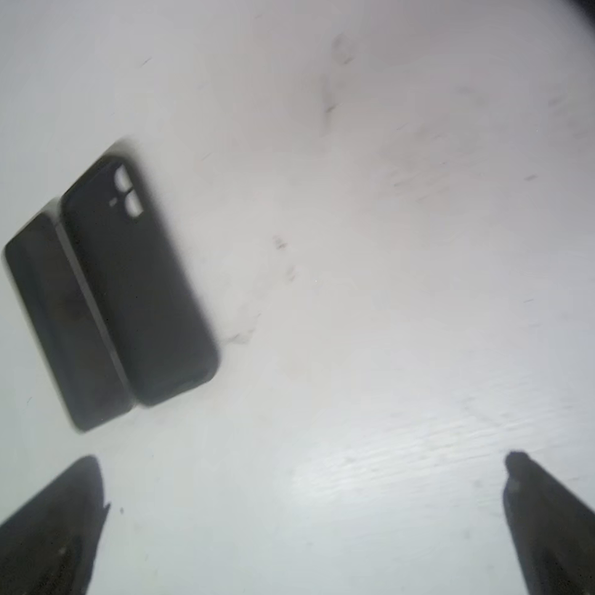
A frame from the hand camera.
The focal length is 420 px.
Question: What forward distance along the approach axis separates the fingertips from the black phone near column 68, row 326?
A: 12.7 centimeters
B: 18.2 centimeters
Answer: B

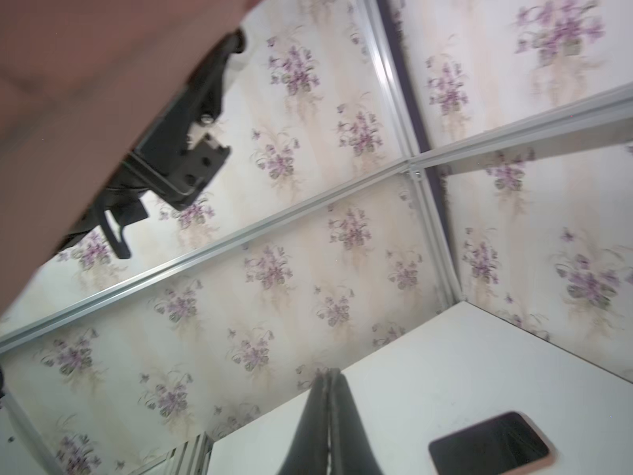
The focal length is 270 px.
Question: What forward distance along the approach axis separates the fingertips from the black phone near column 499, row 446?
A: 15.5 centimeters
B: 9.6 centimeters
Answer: A

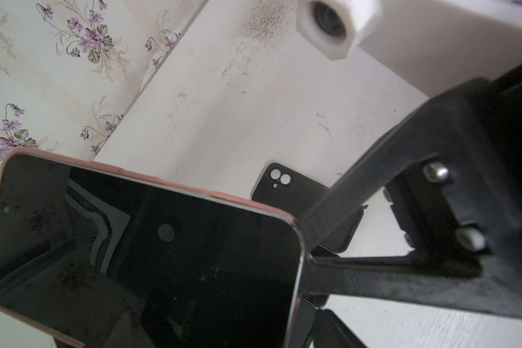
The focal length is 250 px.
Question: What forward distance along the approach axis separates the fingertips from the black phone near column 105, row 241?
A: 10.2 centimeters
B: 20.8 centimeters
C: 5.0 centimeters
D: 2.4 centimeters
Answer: D

